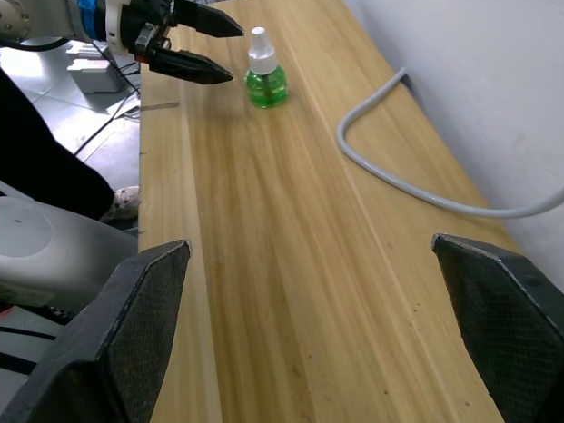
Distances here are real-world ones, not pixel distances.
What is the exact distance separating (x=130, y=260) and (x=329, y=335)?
0.639 feet

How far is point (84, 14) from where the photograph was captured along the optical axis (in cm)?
31.5

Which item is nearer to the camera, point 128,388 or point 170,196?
point 128,388

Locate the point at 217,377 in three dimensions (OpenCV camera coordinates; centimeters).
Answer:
(-4.3, 11.1, 23.9)

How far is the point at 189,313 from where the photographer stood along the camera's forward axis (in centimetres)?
26.8

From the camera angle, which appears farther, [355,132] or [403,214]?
[355,132]

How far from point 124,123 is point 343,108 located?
1.217 meters

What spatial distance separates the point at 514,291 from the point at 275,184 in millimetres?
273

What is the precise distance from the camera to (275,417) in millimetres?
222

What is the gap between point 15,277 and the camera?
0.319 m

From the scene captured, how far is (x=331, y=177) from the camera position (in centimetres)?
33.2

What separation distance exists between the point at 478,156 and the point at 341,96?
15.5 cm

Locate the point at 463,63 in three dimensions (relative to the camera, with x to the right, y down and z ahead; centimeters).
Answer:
(17.2, -14.0, 33.3)

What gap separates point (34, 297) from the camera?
13.57 inches

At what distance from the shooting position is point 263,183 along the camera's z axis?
335 mm

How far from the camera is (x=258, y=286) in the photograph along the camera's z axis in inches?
10.84

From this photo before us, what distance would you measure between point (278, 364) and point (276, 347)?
0.011 m

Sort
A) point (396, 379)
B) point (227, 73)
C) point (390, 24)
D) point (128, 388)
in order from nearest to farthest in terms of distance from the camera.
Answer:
point (128, 388) → point (396, 379) → point (227, 73) → point (390, 24)

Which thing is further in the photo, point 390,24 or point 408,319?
point 390,24

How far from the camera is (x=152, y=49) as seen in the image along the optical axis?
0.324 metres

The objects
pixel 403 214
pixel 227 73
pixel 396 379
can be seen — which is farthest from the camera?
pixel 227 73

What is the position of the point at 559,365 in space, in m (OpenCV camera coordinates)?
(0.047, 0.026, 0.059)

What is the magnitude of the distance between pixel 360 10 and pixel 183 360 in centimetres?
53.1
